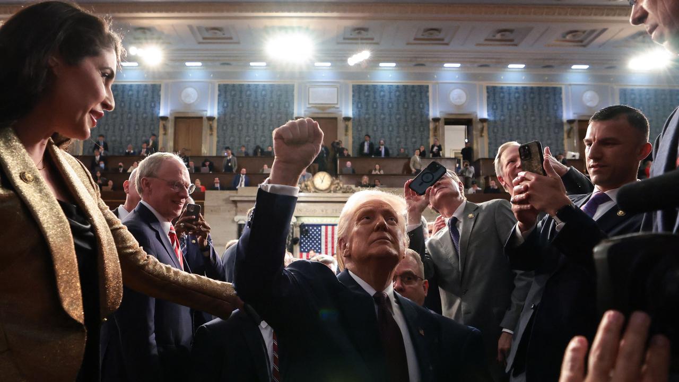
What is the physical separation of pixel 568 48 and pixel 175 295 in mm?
14698

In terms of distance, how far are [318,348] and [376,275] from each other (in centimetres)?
35

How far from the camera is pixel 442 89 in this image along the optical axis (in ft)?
49.0

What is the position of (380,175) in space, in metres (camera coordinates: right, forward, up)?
(1.01, 11.77, 0.38)

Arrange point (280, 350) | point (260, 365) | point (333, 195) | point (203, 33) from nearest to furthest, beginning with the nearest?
point (280, 350) < point (260, 365) < point (333, 195) < point (203, 33)

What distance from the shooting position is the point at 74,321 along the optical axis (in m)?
0.98

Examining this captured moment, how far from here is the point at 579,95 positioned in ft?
48.7

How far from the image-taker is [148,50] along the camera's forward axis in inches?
532

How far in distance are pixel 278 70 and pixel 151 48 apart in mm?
3682

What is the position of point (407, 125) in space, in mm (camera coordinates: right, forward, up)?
(2119, 14883, 2036)

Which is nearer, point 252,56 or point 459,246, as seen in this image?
point 459,246

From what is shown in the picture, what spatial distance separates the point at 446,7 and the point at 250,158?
6368mm

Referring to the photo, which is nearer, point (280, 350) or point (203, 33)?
point (280, 350)

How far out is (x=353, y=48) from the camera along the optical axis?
45.0ft

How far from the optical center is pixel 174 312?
1.94 m

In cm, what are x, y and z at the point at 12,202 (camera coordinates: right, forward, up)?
(-64, 94, -2)

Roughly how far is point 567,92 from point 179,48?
464 inches

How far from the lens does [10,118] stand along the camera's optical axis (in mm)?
1045

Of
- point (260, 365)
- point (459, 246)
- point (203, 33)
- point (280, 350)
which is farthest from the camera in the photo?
point (203, 33)

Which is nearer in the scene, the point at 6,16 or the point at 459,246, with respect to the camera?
the point at 459,246

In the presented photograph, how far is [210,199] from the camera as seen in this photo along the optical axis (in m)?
11.0

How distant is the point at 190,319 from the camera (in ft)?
6.80

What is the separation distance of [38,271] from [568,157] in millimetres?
13183
